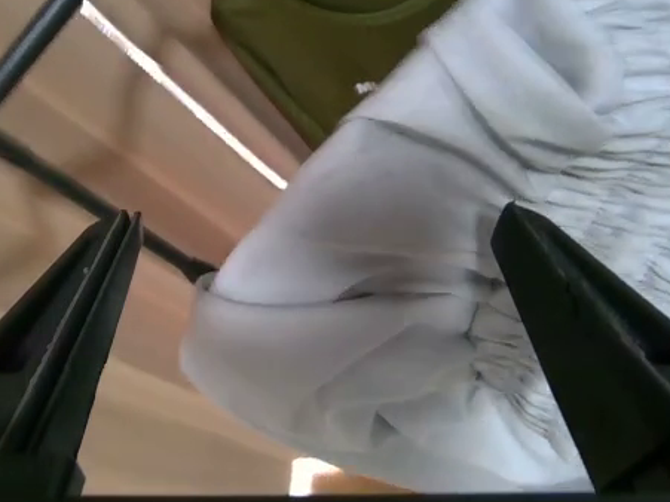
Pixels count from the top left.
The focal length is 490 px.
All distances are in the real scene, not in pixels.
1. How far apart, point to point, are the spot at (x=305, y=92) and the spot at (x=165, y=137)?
around 7.9 in
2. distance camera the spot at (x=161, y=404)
around 35.0 in
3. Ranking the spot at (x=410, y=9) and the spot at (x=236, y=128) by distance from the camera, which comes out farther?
the spot at (x=236, y=128)
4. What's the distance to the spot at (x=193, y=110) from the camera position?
around 24.5 in
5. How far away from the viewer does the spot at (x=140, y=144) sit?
around 24.8 in
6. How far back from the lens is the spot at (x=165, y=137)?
around 25.0 in
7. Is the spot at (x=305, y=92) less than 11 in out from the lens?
no
